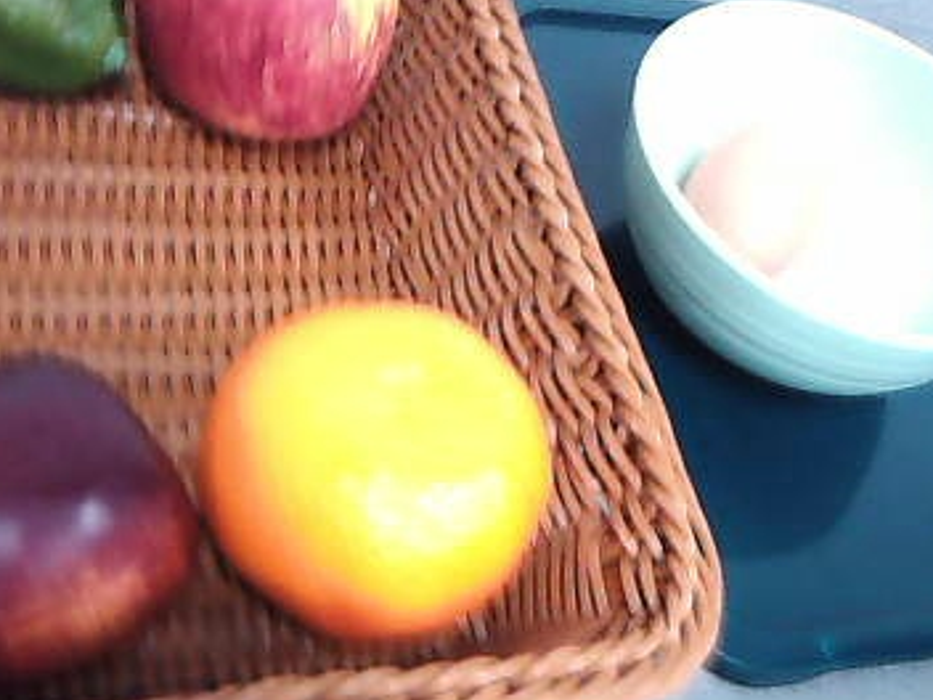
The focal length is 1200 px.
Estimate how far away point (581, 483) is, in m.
0.280
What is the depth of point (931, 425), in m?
0.394
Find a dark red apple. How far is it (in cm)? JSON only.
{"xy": [9, 531], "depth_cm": 21.3}
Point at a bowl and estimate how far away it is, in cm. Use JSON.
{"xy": [926, 261], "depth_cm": 39.9}
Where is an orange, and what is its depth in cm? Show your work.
Pixel: (375, 452)
Edges: (236, 362), (512, 568)
Apparent span = √((512 - 236)² + (568 - 362)²) = 344 px
Real span ≈ 7.3 cm
Depth = focal length × real span / apparent span = 1200 × 7.3 / 344 = 25.5 cm
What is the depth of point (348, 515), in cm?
23.8
